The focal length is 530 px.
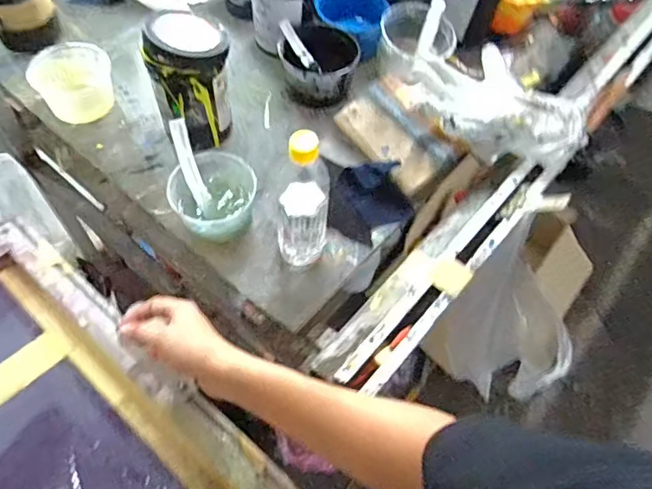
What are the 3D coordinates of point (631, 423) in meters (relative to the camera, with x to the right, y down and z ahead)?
(0.865, 0.508, 1.490)

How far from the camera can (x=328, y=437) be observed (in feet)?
1.518

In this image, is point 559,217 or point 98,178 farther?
point 559,217

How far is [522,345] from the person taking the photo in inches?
37.64

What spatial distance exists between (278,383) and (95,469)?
238 millimetres

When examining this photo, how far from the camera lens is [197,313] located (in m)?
0.543

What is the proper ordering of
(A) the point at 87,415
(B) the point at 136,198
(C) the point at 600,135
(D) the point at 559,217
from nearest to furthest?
(A) the point at 87,415 → (B) the point at 136,198 → (D) the point at 559,217 → (C) the point at 600,135

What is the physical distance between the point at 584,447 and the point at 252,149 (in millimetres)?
634

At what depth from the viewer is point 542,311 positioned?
94.0cm

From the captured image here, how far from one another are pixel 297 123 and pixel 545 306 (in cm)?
54.5

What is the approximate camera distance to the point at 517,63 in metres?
1.022

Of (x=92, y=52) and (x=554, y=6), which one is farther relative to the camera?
(x=554, y=6)

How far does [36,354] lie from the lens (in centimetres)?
63.7

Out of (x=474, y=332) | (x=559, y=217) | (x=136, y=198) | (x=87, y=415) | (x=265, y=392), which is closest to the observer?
(x=265, y=392)

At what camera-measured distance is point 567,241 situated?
67.35 inches

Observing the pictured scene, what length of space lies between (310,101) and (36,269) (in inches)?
18.94

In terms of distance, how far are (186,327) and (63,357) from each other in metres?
0.215

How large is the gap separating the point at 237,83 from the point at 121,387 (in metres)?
0.545

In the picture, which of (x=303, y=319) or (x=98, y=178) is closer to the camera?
(x=303, y=319)

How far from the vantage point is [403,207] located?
0.781 meters

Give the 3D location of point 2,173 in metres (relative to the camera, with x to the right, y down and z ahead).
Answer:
(-0.783, -0.172, 1.272)

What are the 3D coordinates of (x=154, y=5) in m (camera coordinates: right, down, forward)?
(-0.322, -0.449, 0.989)

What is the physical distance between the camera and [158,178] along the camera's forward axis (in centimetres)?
79.1
